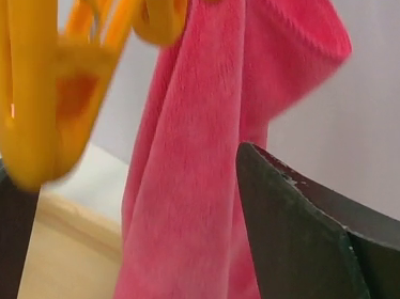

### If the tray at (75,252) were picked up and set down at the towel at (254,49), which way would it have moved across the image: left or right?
right

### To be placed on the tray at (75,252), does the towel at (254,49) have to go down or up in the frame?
down

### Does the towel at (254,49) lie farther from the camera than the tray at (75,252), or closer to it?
closer

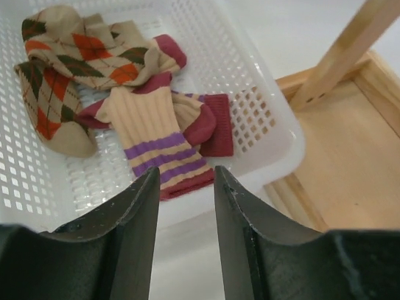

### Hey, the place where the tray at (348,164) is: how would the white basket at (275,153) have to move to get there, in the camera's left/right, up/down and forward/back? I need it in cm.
right: 11.9, down: 1.9 and forward: 8.5

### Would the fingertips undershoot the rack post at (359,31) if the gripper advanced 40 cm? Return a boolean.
false

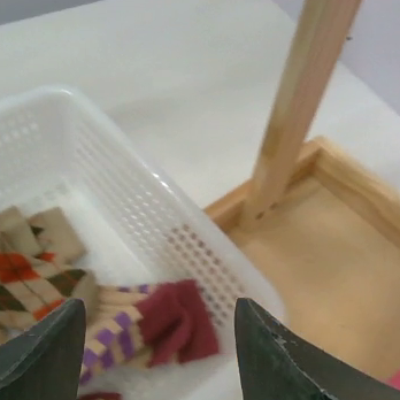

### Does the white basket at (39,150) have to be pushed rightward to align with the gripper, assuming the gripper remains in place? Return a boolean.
true

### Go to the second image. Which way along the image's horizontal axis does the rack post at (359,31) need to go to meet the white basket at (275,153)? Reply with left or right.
left

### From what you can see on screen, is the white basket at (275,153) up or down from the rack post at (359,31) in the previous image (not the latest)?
down

